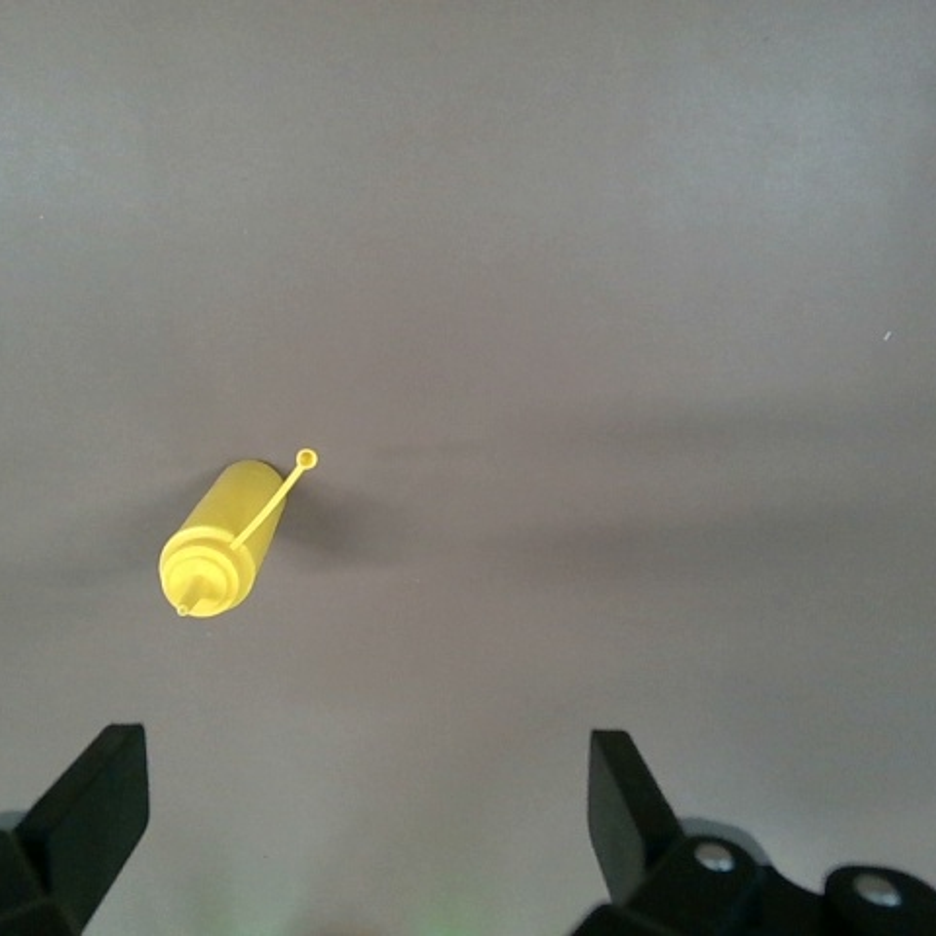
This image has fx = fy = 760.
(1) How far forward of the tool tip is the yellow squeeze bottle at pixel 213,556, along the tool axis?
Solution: 8.1 inches.
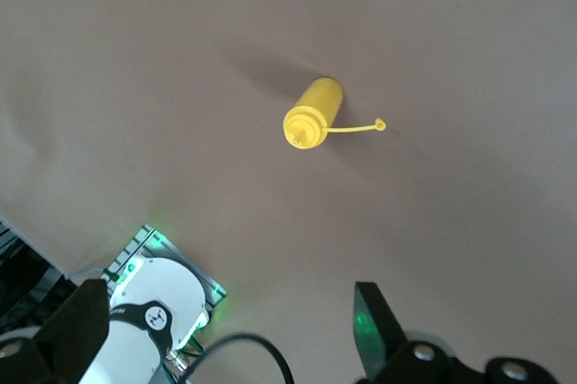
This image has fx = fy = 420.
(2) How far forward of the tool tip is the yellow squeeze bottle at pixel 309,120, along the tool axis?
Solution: 10.8 inches.
